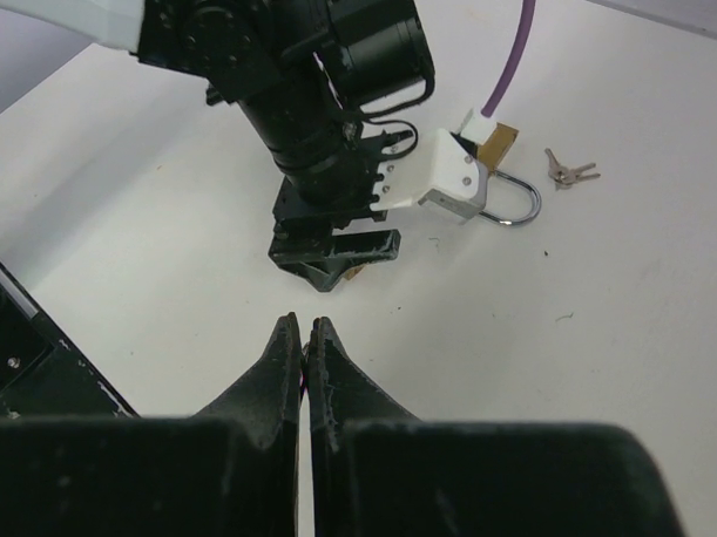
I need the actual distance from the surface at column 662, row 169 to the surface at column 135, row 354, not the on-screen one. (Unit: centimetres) 54.8
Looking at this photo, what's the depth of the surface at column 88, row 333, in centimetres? 48.9
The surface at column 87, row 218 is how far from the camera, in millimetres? 559
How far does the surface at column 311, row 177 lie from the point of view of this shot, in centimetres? 34.7
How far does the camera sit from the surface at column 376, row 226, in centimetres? 51.2
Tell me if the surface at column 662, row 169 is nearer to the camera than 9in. No
